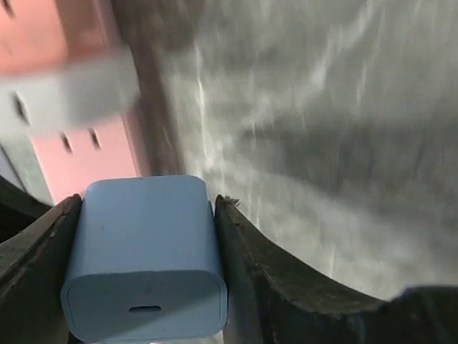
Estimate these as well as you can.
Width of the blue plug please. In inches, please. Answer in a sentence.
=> Width-wise, the blue plug comes in at 1.5 inches.
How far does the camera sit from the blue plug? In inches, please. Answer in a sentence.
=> The distance from the camera to the blue plug is 4.4 inches.
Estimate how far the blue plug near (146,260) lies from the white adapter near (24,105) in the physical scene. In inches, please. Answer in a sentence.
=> Measured in 3D, the distance from the white adapter to the blue plug is 2.2 inches.
